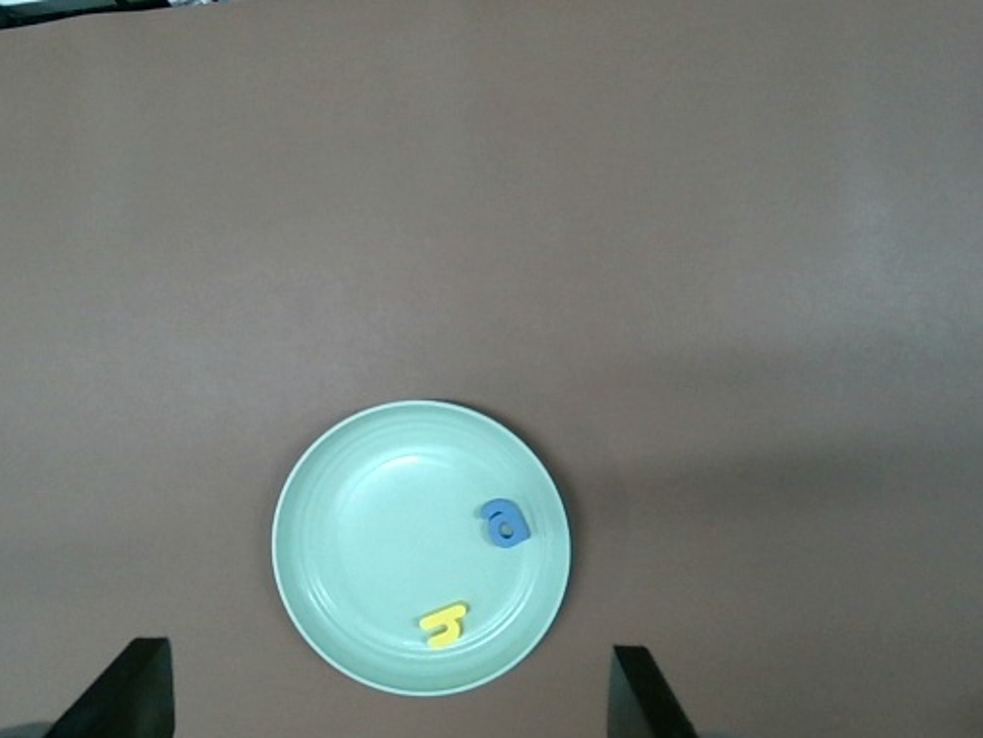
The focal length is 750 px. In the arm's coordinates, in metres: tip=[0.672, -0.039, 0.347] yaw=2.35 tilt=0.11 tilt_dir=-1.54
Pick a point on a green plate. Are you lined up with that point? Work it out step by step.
Green plate: at (384, 541)
Going straight down, the gripper lands at: (465, 484)
Gap right in the picture ~ -0.057 m
Gap up in the picture ~ -0.041 m
Picture right, in the arm's axes = (cos(yaw), sin(yaw)) = (cos(2.35), sin(2.35)) = (-0.703, 0.711)
Picture up, in the arm's axes = (-sin(yaw), cos(yaw)) = (-0.711, -0.703)
Move = gap right * picture right + gap up * picture up = -0.057 * (-0.703, 0.711) + (-0.041) * (-0.711, -0.703) = (0.069, -0.012) m
New position = tip + move = (0.672, -0.039) + (0.069, -0.012) = (0.741, -0.051) m
Distance to move = sqrt(0.069**2 + (-0.012)**2) = 0.070 m
Lined up (within 0.02 m)? 0.070 >= 0.02, so no
